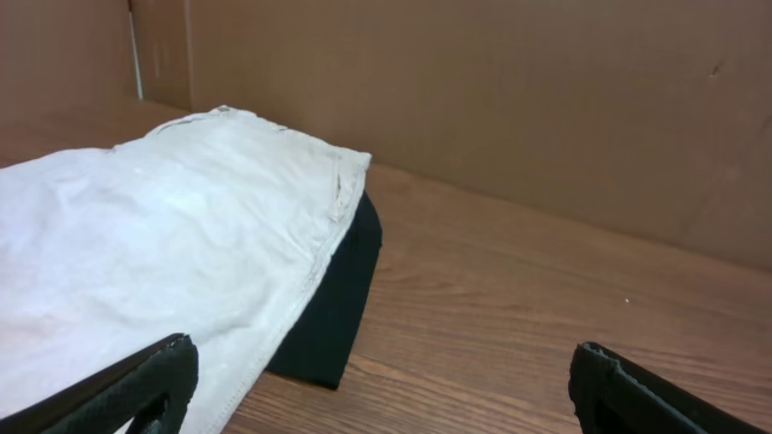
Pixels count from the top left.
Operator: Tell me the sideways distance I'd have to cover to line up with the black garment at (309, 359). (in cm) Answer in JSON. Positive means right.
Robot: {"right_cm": -5.6}
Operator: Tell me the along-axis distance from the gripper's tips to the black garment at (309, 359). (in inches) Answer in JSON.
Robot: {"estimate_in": 5.4}
